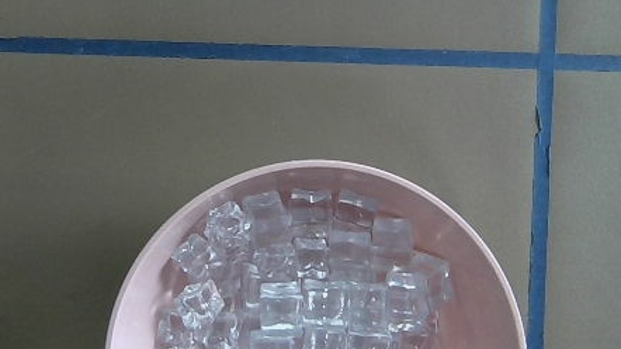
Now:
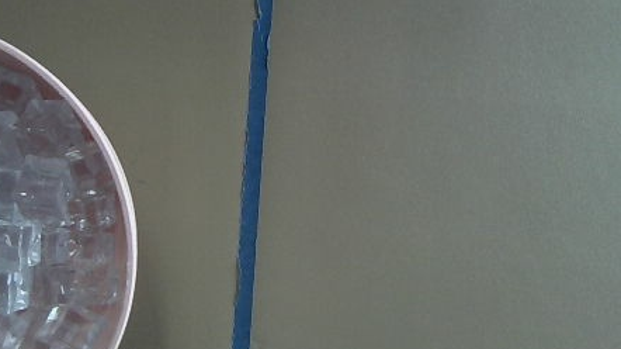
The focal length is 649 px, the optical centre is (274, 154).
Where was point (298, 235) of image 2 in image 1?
[581, 326]
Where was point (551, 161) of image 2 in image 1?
out of view
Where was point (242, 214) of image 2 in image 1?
[530, 309]
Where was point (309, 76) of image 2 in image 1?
[587, 181]
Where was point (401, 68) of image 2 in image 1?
out of view
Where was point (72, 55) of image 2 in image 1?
hidden
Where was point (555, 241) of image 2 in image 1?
out of view
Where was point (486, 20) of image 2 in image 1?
out of view
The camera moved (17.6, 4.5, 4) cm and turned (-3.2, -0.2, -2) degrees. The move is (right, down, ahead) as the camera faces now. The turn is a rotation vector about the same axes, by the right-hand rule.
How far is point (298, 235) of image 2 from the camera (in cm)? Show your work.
In image 1: (581, 326)
Lens distortion: small
With the camera's turn undone = (581, 326) rotated by (3.2, 0.2, 2) degrees = (574, 298)
Disparity in x = 574 - 298 = 276 px
Pixels from centre = 574 - 274 = 300 px
Depth = (focal length · move right - pixels from centre · move ahead) / disparity = (649 · 17.6 - 300 · 4) / 276 = (11422.4 - 1200) / 276 = 10222.4 / 276 = 37.0 cm
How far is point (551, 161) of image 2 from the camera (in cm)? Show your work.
In image 1: out of view, so can't triangulate
Depth ≈ 36.6 cm
